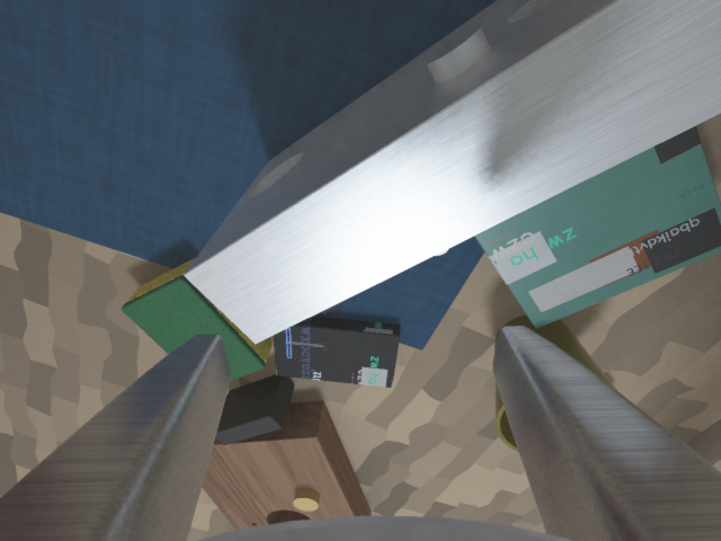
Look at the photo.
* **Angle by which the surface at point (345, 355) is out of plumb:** 90 deg
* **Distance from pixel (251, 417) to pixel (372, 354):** 11.9 centimeters
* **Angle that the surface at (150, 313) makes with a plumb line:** 90 deg
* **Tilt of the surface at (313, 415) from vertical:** 0 deg
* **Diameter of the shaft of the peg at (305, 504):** 2.6 centimeters
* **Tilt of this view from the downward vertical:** 35 deg
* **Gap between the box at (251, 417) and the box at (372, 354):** 0.9 centimeters
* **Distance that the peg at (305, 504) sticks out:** 1.0 centimeters
